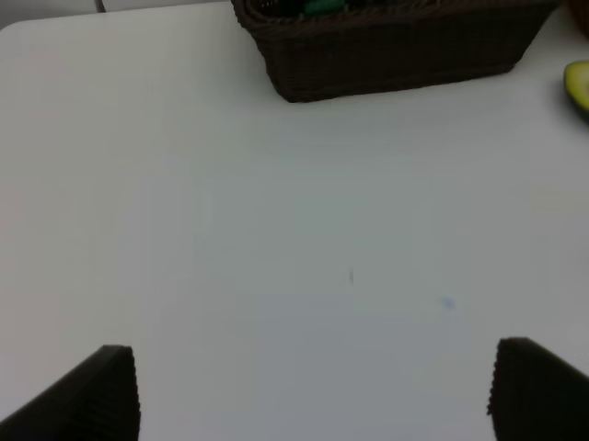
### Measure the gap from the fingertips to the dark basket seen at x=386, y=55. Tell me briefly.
About 419 mm.

